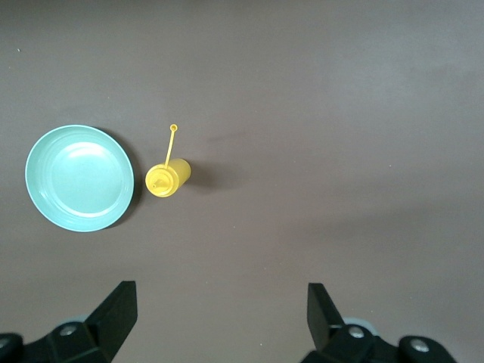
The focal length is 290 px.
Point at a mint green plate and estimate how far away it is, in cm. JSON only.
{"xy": [79, 178], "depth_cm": 55.1}
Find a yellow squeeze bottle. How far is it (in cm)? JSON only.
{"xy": [163, 179], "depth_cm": 41.1}
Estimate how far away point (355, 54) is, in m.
0.531
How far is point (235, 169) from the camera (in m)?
0.559
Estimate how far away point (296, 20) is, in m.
0.521
